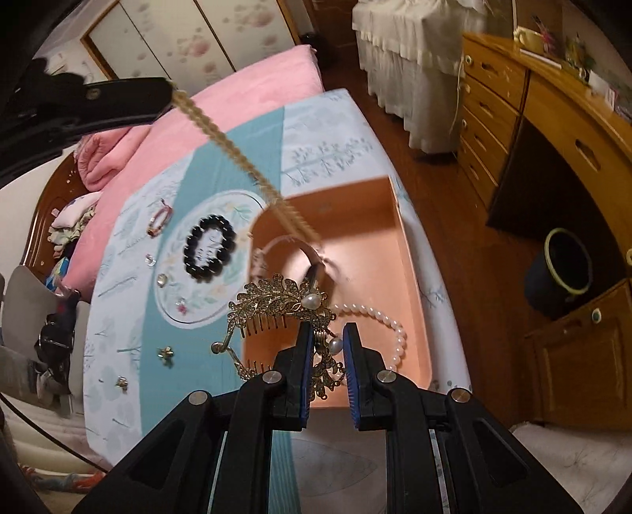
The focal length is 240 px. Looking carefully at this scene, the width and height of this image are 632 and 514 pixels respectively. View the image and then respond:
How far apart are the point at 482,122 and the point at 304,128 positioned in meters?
0.722

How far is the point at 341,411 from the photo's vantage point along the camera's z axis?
17.1 centimetres

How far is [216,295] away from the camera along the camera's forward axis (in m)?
0.254

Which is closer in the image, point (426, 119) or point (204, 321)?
point (204, 321)

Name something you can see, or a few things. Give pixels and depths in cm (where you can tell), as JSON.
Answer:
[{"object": "red bracelet", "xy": [159, 217]}, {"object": "necklace", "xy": [232, 152]}, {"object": "pink box", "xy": [399, 222], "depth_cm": 19.0}, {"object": "pearl bracelet", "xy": [395, 328]}, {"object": "gold hair comb", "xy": [272, 300], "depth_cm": 12.9}, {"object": "black bead bracelet", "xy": [209, 249]}]

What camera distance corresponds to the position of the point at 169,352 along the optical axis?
238 mm

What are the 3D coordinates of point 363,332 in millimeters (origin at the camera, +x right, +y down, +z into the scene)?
(31, 50, 195)

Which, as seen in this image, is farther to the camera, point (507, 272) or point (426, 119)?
point (426, 119)

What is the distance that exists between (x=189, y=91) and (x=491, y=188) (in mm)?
3048

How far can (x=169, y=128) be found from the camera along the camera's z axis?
1.146m

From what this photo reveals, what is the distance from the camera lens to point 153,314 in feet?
0.898

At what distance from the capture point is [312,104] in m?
0.392

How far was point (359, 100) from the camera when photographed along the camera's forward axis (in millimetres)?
1528

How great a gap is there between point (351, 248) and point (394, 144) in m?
1.254

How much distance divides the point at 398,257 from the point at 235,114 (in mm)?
963

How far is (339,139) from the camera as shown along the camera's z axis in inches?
12.43

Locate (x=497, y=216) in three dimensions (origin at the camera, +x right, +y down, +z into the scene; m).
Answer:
(0.717, -0.232, 0.814)

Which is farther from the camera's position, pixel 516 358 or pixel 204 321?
pixel 516 358
